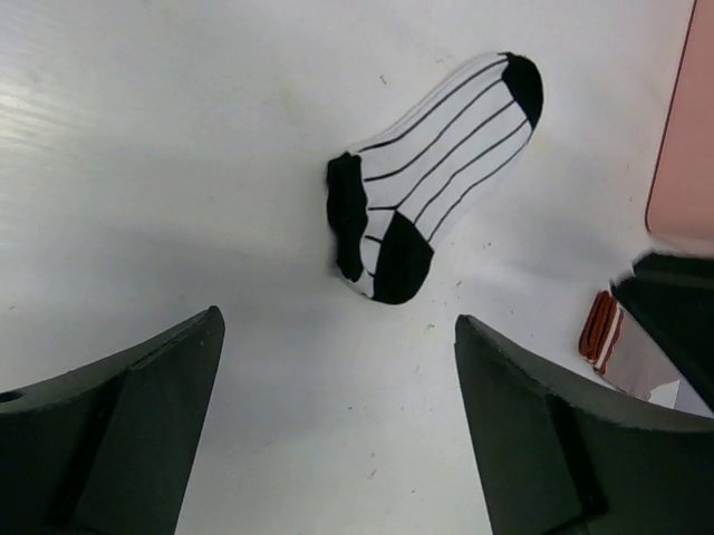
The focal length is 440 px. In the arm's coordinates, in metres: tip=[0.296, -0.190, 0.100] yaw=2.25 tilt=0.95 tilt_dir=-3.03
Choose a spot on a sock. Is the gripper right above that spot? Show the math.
Sock: at (399, 188)
Going straight down, the gripper lands at: (238, 286)
Error right in the picture: about 0.104 m
Error up in the picture: about 0.052 m
Picture right, in the arm's axes = (cos(yaw), sin(yaw)) = (cos(2.25), sin(2.25)) = (-0.628, 0.778)
Picture up, in the arm's axes = (-sin(yaw), cos(yaw)) = (-0.778, -0.628)
Move = error right * picture right + error up * picture up = 0.104 * (-0.628, 0.778) + 0.052 * (-0.778, -0.628) = (-0.106, 0.048) m
Goal = tip + move = (0.296, -0.190) + (-0.106, 0.048) = (0.190, -0.142) m
Distance to move = sqrt((-0.106)^2 + 0.048^2) = 0.116 m
Lined up (within 0.02 m)? 0.116 >= 0.02, so no
